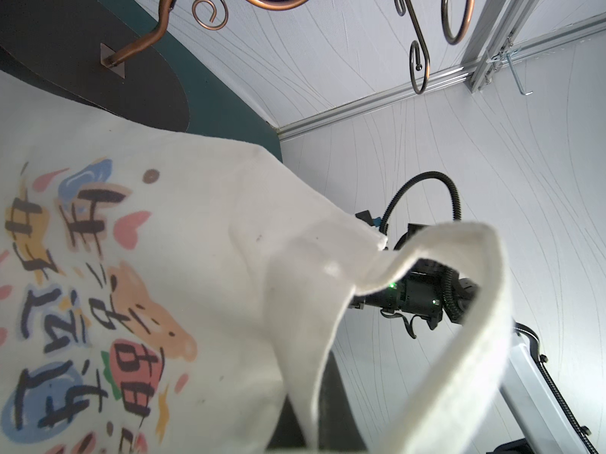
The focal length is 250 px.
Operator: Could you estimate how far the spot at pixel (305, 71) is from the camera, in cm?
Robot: 58.0 cm
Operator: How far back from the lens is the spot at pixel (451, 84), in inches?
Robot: 26.1 in
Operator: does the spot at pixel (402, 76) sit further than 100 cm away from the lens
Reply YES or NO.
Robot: NO
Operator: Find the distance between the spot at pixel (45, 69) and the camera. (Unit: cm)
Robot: 21.3 cm
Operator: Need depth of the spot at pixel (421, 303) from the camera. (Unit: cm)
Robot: 32.9 cm
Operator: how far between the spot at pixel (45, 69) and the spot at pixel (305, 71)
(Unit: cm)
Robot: 47.6 cm
